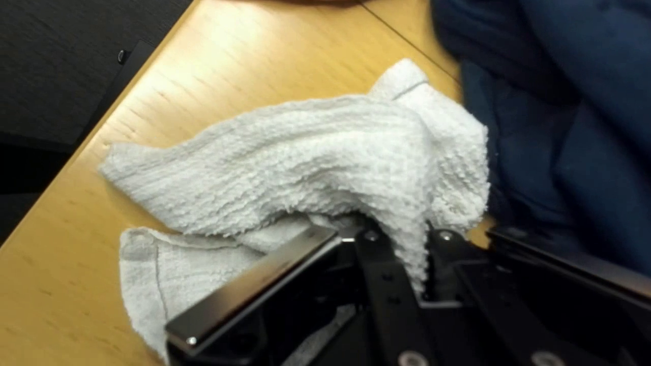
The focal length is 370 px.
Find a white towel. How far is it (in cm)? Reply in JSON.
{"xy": [376, 154], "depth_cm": 13.3}
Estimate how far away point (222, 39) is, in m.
0.18
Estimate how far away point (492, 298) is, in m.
0.10
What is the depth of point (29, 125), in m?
0.80
